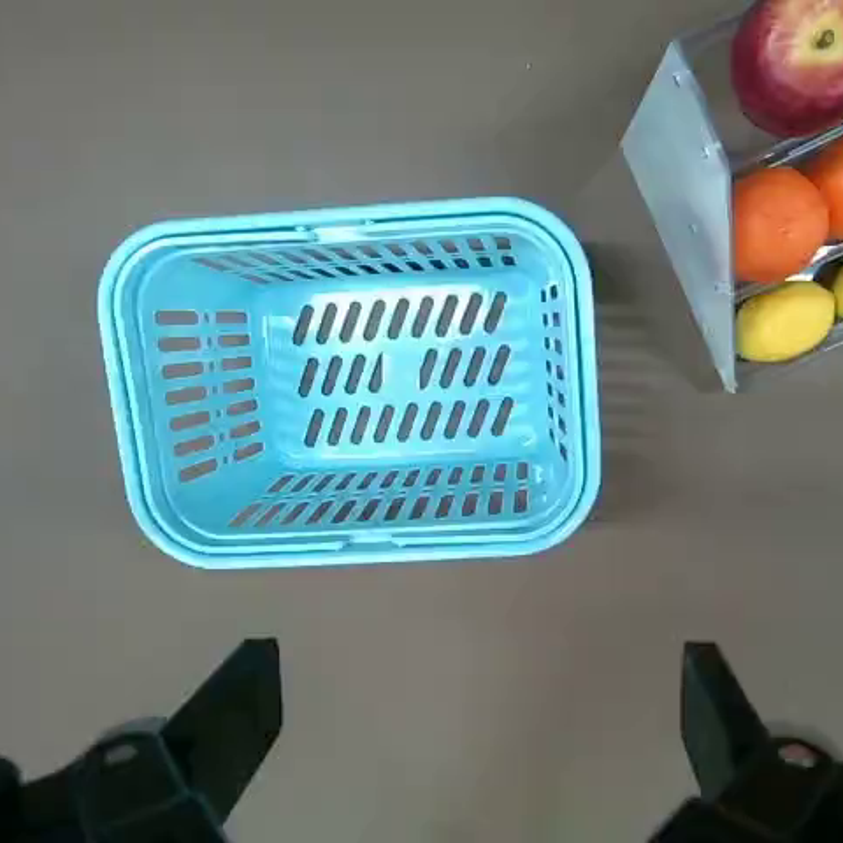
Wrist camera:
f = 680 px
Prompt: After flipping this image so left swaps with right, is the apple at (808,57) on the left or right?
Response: left

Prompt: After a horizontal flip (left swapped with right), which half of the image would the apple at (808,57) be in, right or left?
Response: left

